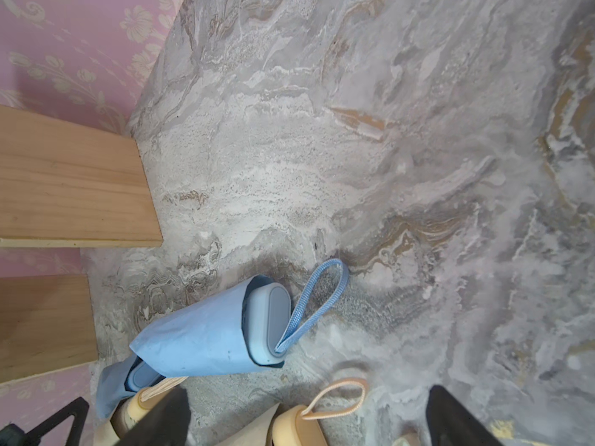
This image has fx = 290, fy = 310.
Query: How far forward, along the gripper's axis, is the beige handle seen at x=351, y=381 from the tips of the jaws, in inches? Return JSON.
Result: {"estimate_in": 2.5}
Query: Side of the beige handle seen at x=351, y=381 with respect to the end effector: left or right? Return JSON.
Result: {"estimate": "right"}
